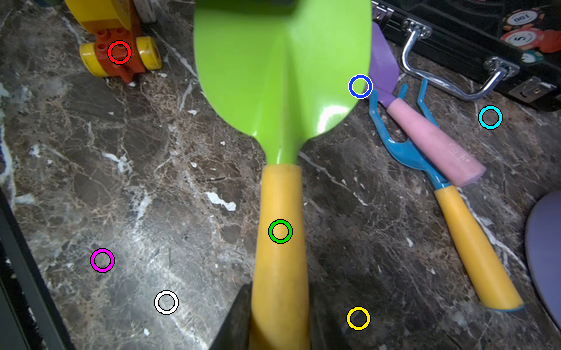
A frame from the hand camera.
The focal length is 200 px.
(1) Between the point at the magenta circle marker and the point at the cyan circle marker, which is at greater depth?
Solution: Between the point at the cyan circle marker and the point at the magenta circle marker, the one that lies farther from the camera is the point at the cyan circle marker.
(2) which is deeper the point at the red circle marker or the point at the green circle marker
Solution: Of the point at the red circle marker and the point at the green circle marker, the camera is farther from the point at the red circle marker.
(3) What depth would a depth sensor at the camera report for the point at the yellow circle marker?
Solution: The point at the yellow circle marker appears at a camera distance of 164 mm.
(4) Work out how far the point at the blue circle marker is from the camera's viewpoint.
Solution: From the viewpoint of this photo, the point at the blue circle marker is 82 mm away.
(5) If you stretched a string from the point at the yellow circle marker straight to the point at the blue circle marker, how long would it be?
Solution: The distance of the point at the yellow circle marker from the point at the blue circle marker is about 170 mm.
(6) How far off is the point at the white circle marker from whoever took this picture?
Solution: The point at the white circle marker is at a depth of 154 mm.
